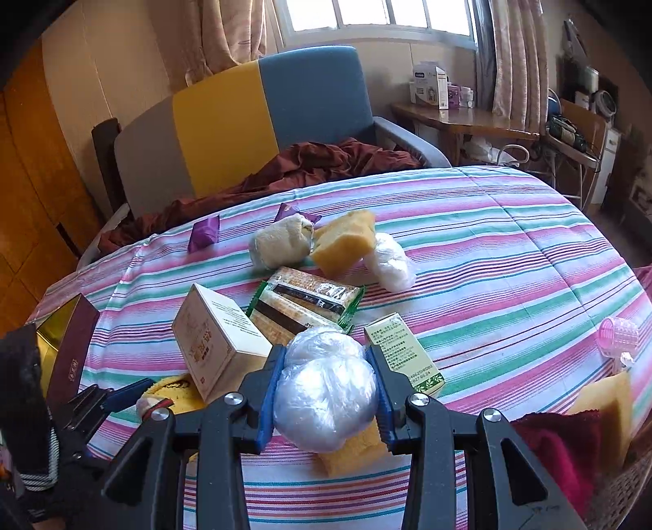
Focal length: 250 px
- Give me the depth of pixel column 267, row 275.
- Approximately 29.4 centimeters.
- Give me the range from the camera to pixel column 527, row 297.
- Its depth is about 20.6 centimeters.
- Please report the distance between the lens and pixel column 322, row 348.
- 11.3 centimeters.
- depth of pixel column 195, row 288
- Depth: 19.8 centimeters.
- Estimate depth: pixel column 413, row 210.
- The depth is 34.0 centimeters.
